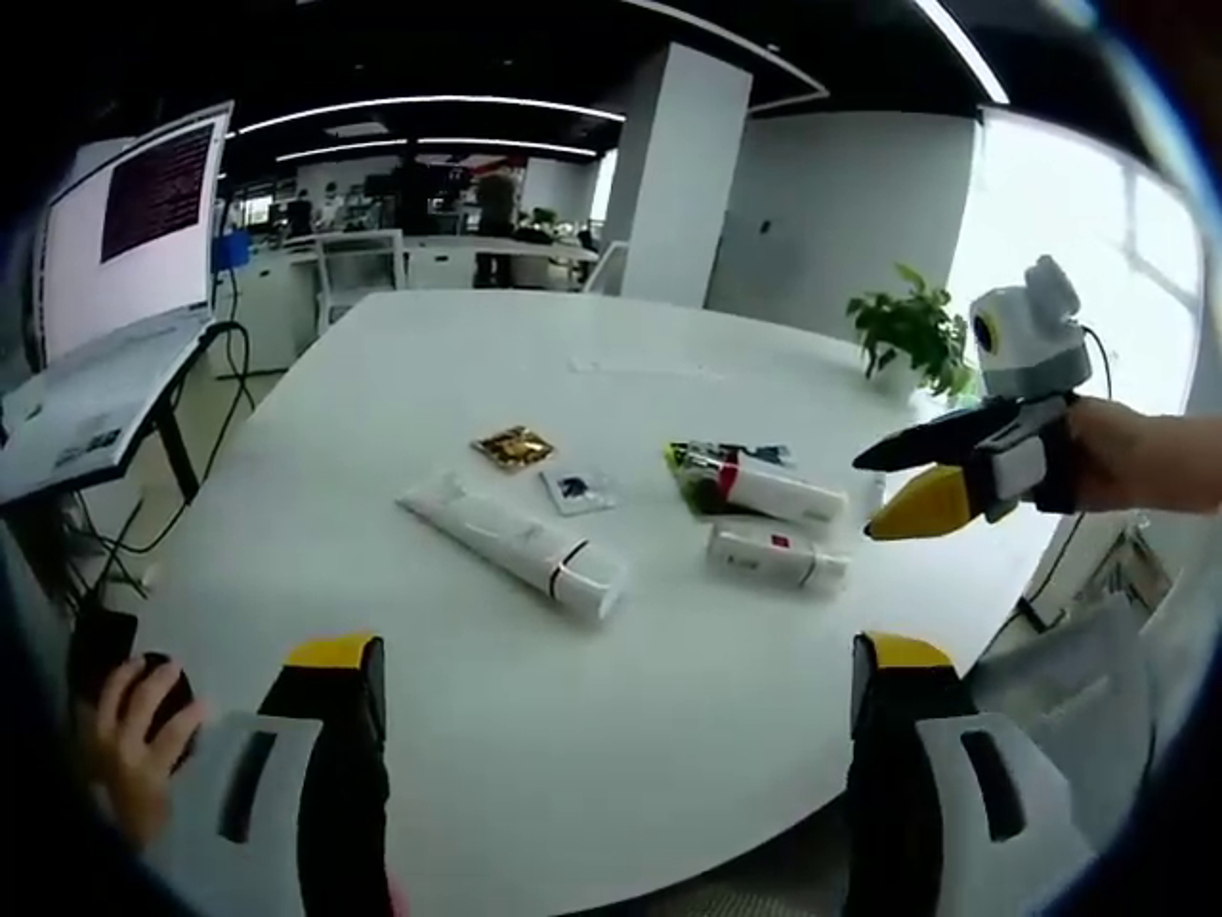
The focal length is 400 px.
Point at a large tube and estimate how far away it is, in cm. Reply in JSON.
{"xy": [548, 558], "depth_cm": 24.4}
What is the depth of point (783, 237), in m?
2.814
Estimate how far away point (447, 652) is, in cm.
20.1
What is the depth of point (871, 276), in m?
2.172
